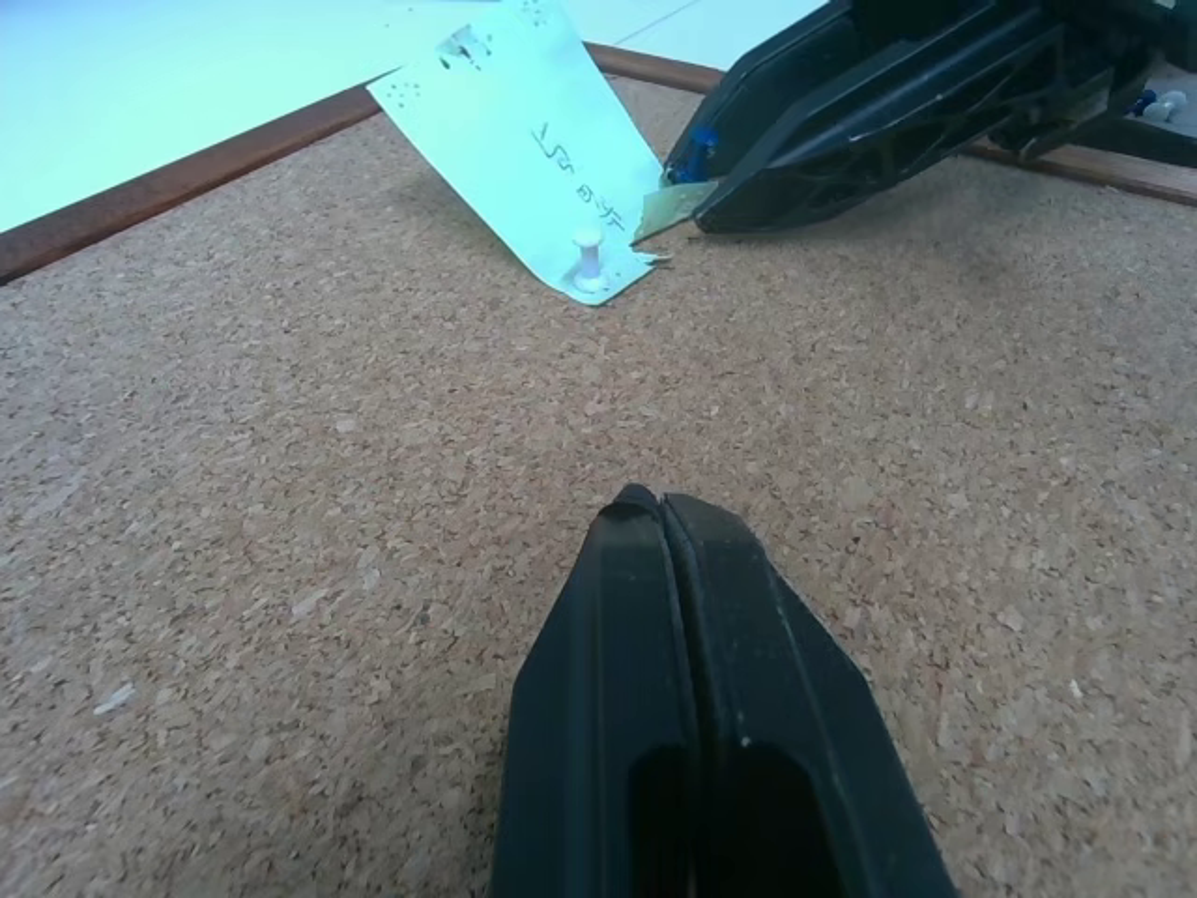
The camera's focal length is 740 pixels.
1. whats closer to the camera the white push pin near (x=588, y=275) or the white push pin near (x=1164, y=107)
the white push pin near (x=588, y=275)
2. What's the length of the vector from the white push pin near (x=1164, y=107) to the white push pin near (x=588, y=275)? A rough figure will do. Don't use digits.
twenty-two centimetres
